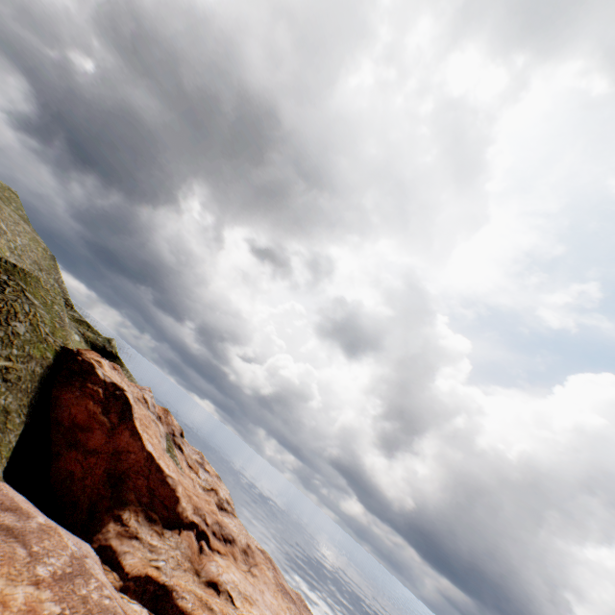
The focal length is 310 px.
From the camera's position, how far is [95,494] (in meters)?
29.3

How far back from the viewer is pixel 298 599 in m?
45.3

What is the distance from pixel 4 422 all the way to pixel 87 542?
42.0 ft

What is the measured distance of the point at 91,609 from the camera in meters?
17.3

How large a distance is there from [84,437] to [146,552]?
13.0 metres

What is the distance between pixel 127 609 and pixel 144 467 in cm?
1577

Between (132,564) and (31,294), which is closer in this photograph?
(132,564)

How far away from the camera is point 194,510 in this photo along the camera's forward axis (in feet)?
122

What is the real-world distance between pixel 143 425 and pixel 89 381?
8.25 meters

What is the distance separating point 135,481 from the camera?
32.9 meters

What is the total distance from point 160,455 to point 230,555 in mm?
15825

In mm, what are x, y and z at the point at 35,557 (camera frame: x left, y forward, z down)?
(15601, 17609, 14335)

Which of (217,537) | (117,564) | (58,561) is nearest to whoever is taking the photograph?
(58,561)

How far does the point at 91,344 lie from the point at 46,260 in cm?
2733

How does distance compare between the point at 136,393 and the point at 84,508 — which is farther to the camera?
the point at 136,393

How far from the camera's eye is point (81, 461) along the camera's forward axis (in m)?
30.8

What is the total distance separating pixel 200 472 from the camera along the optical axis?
52.0 m

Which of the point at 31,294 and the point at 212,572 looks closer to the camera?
the point at 212,572

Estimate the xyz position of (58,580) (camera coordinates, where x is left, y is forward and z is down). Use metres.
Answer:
(14.14, 17.44, 15.50)

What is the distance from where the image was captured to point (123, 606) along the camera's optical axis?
1911 centimetres

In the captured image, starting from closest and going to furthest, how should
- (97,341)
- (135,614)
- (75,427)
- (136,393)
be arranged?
(135,614) → (75,427) → (136,393) → (97,341)

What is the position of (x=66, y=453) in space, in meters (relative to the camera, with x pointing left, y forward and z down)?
(24.27, 31.00, 14.68)

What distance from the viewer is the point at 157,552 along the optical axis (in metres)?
30.2
